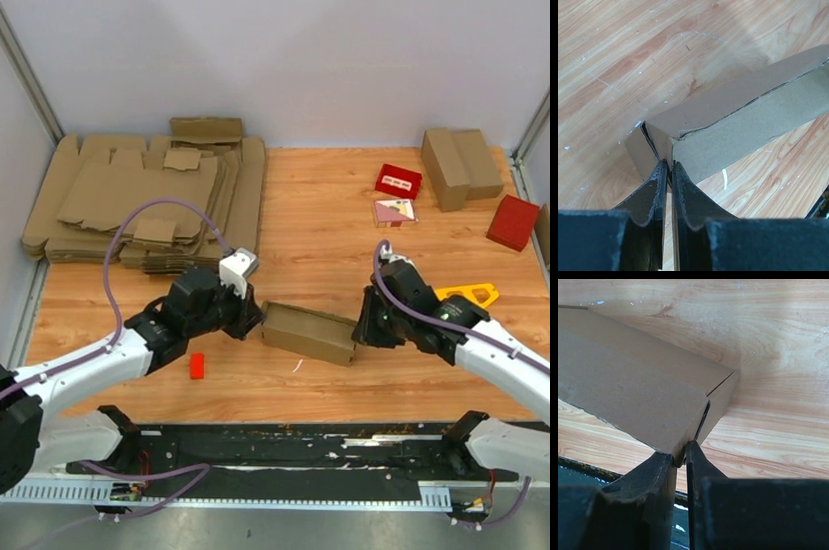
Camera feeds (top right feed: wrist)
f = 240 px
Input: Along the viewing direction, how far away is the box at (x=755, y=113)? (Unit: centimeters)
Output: Its depth is about 17.8cm.
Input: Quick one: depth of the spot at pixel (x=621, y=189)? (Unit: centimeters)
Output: The depth is 22.6cm.
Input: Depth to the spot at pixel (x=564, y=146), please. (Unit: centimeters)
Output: Maybe 21.3cm.
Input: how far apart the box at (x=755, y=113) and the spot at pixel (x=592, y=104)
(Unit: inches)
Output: Approximately 5.9in.
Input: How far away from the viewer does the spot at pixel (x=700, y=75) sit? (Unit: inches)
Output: I'd say 10.9in.
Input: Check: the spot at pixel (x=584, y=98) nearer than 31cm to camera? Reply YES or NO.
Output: YES.
